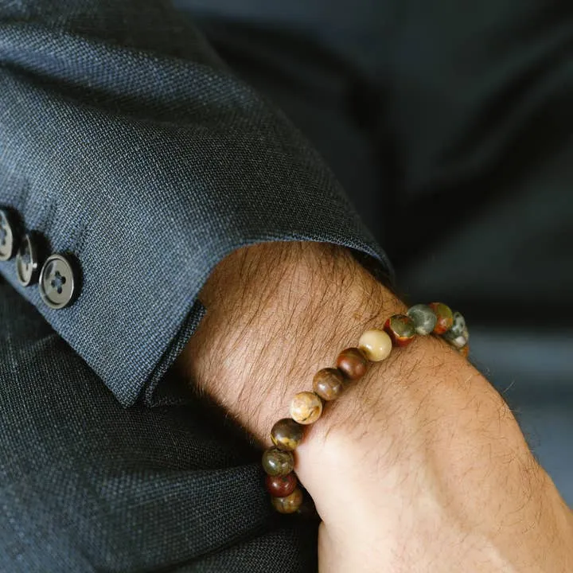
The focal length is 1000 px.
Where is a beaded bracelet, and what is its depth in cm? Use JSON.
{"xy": [337, 383], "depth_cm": 24.5}
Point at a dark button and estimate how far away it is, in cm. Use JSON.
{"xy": [58, 282], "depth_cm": 25.4}
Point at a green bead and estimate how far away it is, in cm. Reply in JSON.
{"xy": [458, 332], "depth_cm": 27.4}
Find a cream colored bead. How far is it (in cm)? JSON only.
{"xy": [376, 344], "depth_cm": 25.2}
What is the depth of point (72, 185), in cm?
25.1
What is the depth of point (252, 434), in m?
0.26
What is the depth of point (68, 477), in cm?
23.3
